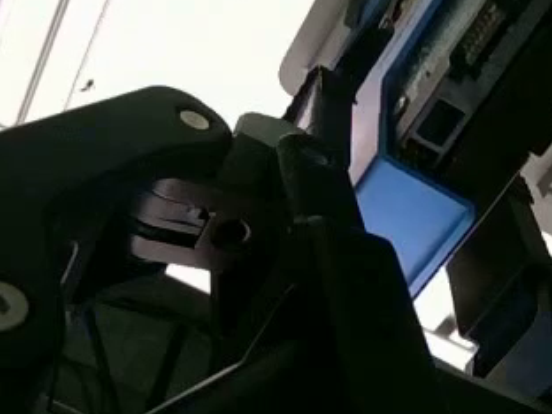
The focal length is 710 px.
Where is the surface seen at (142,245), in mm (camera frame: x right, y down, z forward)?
(-19, 5, 105)

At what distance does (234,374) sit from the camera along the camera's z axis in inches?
3.05

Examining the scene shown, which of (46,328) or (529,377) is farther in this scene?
(529,377)

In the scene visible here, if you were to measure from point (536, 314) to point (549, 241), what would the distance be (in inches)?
8.28

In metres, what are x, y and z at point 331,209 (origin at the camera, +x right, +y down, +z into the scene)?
(0.008, 0.000, 0.100)

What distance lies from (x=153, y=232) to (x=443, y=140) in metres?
0.05

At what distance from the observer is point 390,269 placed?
0.09m

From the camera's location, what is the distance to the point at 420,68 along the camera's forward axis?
0.13 metres

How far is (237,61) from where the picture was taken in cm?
28.7

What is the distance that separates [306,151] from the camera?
114 mm

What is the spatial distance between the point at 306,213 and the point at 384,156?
0.096ft

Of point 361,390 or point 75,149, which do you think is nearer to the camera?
point 361,390

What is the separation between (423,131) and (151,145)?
5.1cm

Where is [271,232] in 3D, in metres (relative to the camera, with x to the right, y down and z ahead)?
(0.000, 0.004, 0.107)

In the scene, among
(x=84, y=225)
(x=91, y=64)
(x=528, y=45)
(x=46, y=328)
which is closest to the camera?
(x=46, y=328)

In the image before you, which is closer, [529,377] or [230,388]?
[230,388]

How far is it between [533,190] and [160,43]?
165 mm

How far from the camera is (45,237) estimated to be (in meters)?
0.08

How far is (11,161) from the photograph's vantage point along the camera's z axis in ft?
0.28

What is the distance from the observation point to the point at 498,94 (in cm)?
11.7

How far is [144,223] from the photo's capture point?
4.05 inches

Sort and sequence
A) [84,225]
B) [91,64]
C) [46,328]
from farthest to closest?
1. [91,64]
2. [84,225]
3. [46,328]

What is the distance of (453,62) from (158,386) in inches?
53.02
